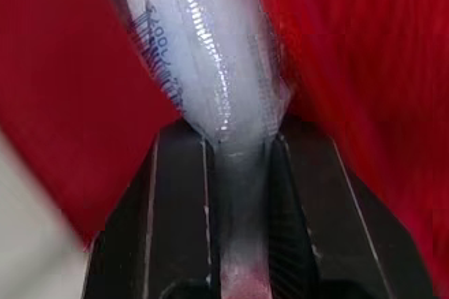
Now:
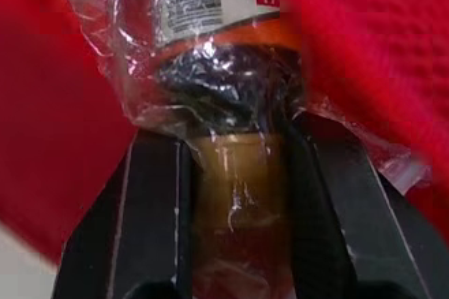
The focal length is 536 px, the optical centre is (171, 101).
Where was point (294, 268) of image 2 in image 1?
on the gripper
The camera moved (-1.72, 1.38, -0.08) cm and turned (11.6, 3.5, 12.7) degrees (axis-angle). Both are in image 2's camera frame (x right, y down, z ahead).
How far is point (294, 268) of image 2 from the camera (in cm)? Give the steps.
Match in image 1: it moves with the camera, so can't triangulate
Estimated depth ≈ 8.0 cm
